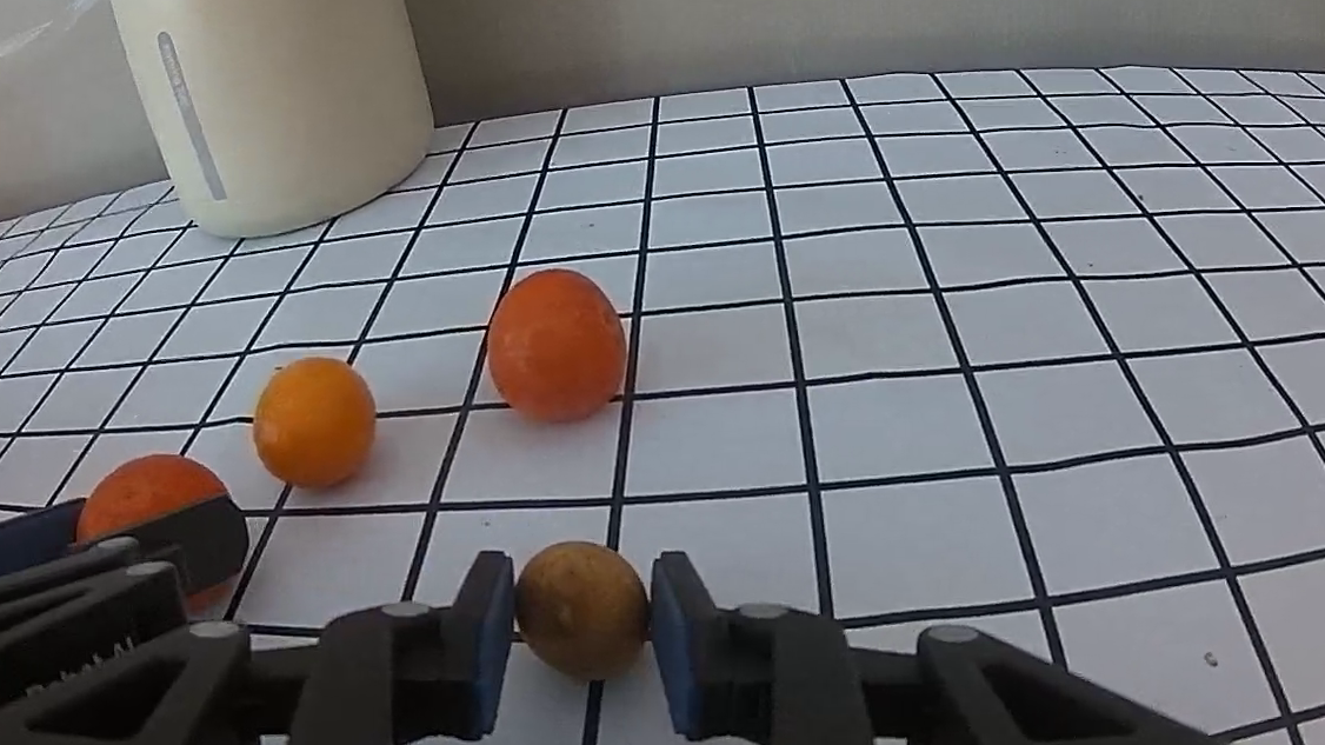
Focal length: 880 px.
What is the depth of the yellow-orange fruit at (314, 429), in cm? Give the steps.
Actual span: about 3.5 cm
Opposite edges: (314, 357), (314, 490)
Apparent span = 490 - 357 = 133 px
Depth = focal length * actual span / apparent span = 880 * 3.5 / 133 = 23.2 cm
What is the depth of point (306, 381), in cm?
21.8
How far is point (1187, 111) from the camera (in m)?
0.325
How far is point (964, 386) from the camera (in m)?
0.215
